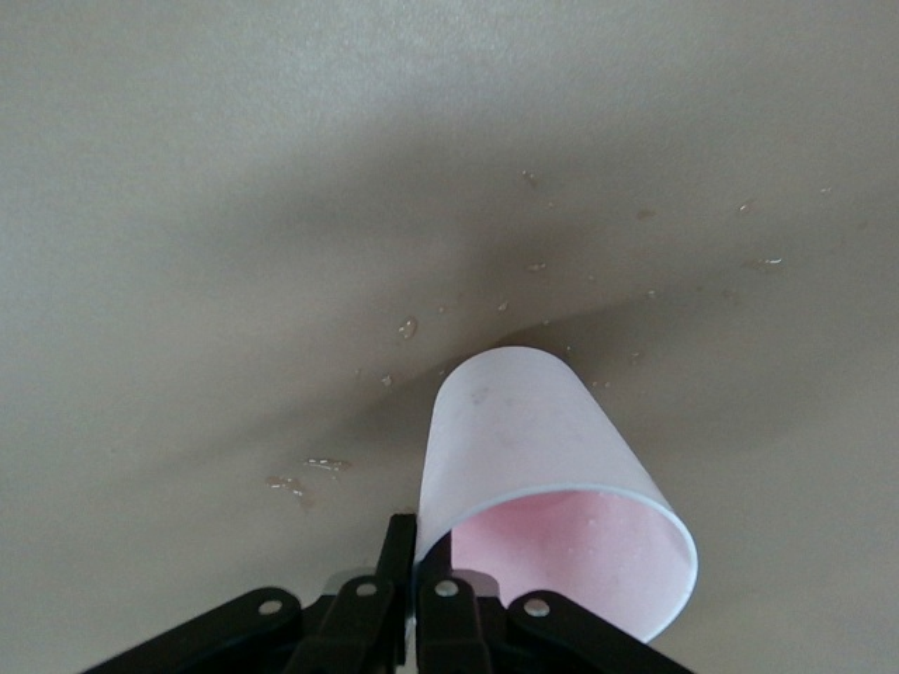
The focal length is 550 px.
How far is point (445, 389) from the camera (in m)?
0.200
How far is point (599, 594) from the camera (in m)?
0.164
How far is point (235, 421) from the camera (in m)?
0.215
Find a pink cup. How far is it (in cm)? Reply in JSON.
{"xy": [569, 511], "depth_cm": 19.6}
